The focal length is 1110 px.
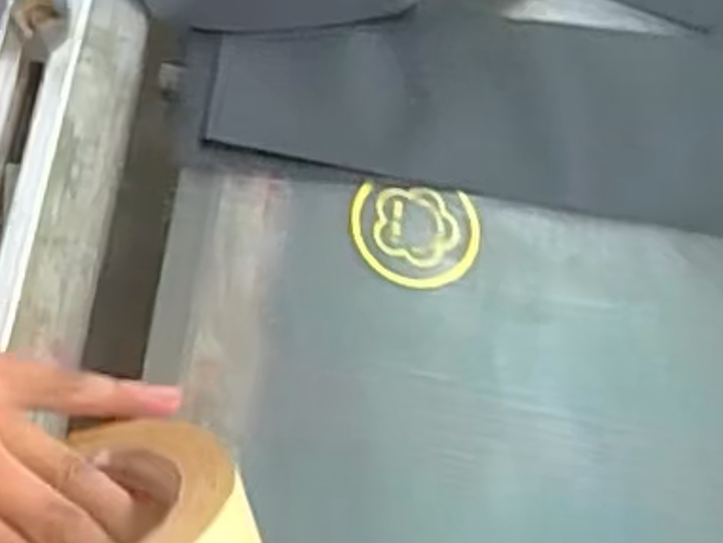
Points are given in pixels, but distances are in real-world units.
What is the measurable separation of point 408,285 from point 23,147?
0.825 feet

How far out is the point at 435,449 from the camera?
666 millimetres

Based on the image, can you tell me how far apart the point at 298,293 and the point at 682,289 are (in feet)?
0.79

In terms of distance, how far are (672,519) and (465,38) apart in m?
0.32

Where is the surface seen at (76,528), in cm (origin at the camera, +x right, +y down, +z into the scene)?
(-9.0, 8.1, 34.8)

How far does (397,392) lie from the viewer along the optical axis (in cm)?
66.6

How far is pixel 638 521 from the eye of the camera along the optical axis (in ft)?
2.22

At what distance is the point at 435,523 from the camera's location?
0.66 m

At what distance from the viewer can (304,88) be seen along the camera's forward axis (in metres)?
0.75

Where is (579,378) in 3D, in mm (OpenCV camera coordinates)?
(126, 62, 690)

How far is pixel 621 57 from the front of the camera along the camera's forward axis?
773mm

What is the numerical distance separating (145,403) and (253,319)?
256 mm

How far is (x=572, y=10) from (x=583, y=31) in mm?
16

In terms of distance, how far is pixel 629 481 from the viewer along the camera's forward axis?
2.229ft

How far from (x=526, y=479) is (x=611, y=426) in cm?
6.0

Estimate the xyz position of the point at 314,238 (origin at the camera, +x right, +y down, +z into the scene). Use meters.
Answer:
(-0.031, -0.021, 0.687)

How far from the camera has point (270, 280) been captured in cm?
66.5

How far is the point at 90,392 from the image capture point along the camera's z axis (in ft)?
1.26
